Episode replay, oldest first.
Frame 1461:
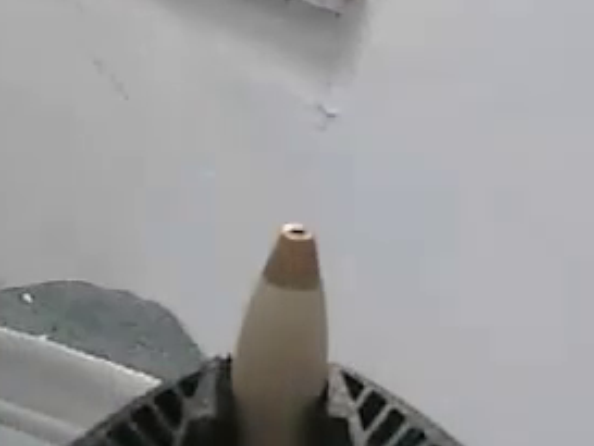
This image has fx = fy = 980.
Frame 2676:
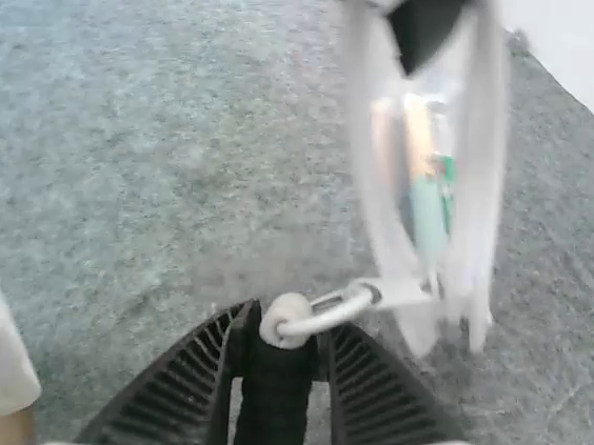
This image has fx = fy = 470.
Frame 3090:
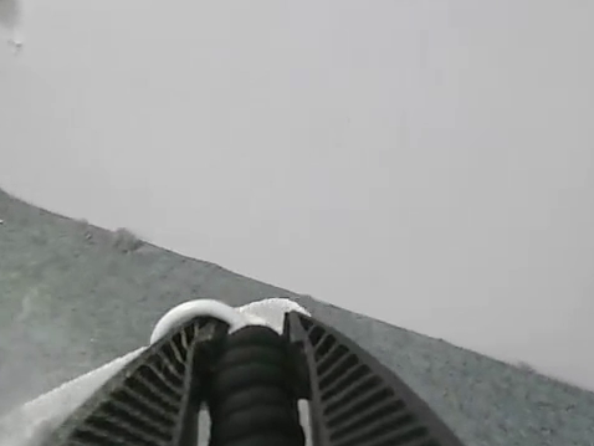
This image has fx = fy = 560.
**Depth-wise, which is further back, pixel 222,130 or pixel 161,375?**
Pixel 222,130.

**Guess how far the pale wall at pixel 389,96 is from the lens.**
About 0.483 metres.

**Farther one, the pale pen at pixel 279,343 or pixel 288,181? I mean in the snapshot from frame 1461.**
Pixel 288,181.

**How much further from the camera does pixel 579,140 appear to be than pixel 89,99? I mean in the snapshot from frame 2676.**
About 0.072 metres.

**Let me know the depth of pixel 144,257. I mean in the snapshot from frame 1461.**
About 0.648 metres.

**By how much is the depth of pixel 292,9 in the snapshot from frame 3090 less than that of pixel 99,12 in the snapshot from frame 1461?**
0.189 metres.

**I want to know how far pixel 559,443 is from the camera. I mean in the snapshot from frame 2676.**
About 0.247 metres.

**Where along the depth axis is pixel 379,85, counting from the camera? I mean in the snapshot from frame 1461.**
About 0.519 metres.

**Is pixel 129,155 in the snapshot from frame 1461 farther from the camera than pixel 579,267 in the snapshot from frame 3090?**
Yes.

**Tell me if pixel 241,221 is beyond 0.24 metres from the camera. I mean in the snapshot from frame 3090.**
Yes.

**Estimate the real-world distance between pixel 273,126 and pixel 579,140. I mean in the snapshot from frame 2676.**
About 0.254 metres.

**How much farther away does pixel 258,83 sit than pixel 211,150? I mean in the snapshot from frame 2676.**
About 0.051 metres.

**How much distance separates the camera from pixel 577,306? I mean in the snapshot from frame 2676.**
About 0.296 metres.

